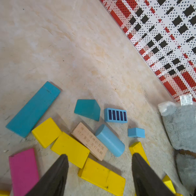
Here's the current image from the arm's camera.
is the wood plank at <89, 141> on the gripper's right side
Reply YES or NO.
NO
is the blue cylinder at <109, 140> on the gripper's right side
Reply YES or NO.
YES
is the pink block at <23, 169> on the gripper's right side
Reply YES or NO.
NO
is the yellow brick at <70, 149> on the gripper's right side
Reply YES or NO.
NO
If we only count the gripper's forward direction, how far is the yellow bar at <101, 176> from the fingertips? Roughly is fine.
5 cm
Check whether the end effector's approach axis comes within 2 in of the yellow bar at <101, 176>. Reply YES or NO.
NO
